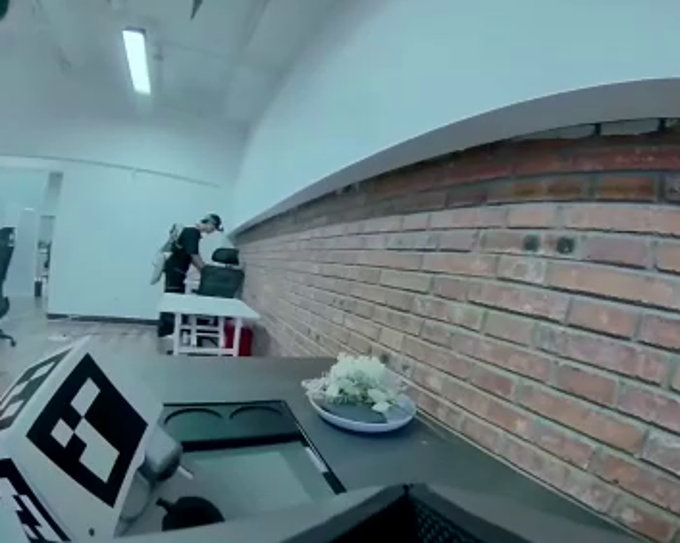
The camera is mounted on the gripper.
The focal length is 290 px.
> What depth would a depth sensor at the camera report for pixel (559, 466)?
Approximately 13.2 inches.
> Between pixel (634, 183) and pixel (347, 129), how far is it?
Approximately 36.8 inches.
> Which is farther from the spot the photo was taken from, pixel (467, 316) or pixel (318, 314)?
Pixel (318, 314).
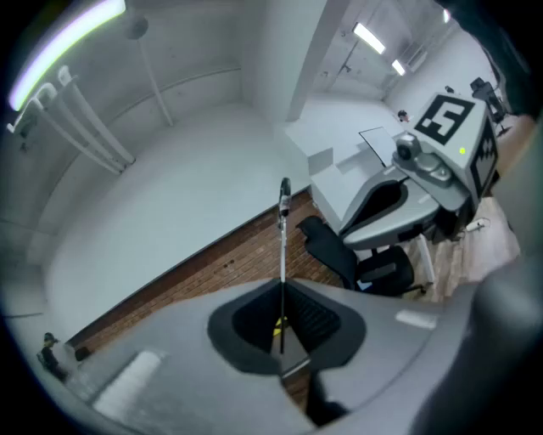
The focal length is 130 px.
> What depth would a depth sensor at the camera report for pixel (181, 207)?
Approximately 39.3 inches.
> Between pixel (181, 207) and pixel (291, 228), how far is it?
Approximately 42.2 inches.
> Which is farther from the spot the photo was taken from, pixel (326, 170) or pixel (351, 141)?
Pixel (351, 141).
